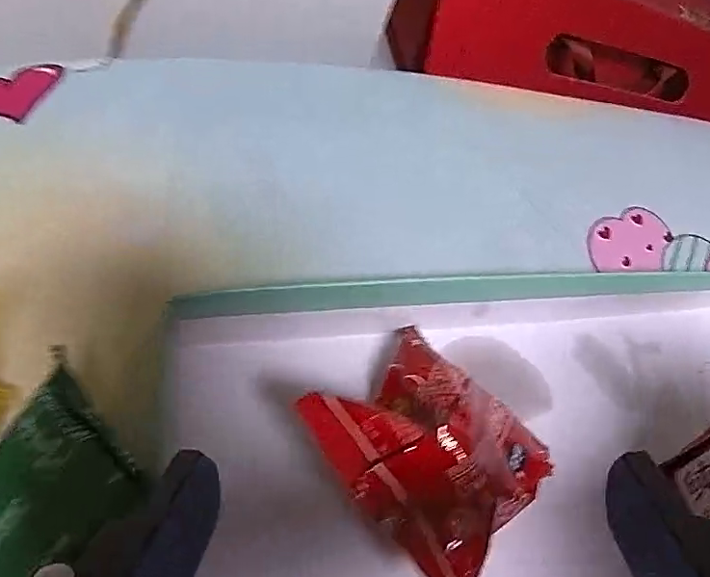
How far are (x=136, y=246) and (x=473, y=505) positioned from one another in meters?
0.155

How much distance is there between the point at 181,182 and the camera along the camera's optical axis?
240 millimetres

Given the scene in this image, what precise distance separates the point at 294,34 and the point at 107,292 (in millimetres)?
196

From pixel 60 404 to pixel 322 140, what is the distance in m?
0.175

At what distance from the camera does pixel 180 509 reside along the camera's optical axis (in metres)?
0.093

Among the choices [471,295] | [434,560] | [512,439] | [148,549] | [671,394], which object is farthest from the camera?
[671,394]

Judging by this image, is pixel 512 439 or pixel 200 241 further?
pixel 200 241

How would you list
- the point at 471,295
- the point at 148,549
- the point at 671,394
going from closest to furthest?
the point at 148,549
the point at 471,295
the point at 671,394

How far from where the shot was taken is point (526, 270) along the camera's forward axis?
0.853 feet

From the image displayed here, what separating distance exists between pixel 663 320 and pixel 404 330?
0.138 metres

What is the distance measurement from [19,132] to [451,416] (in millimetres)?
222

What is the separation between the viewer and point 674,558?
0.074 meters

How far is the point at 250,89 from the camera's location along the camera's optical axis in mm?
282

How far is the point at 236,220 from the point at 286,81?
97 mm

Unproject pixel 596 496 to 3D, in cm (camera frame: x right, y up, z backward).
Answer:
(9.2, -8.0, -20.5)

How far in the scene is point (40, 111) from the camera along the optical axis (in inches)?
9.55

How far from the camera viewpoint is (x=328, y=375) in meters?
0.209

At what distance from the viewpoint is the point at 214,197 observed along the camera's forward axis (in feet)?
0.789

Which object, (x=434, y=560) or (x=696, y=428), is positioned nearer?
(x=434, y=560)

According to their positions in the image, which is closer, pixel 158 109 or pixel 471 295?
pixel 471 295

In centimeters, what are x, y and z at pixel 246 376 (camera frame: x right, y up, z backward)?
(-3.8, -3.0, -20.1)

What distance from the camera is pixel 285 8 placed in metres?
0.307

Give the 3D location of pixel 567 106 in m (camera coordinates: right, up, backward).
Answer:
(0.133, 0.116, -0.345)
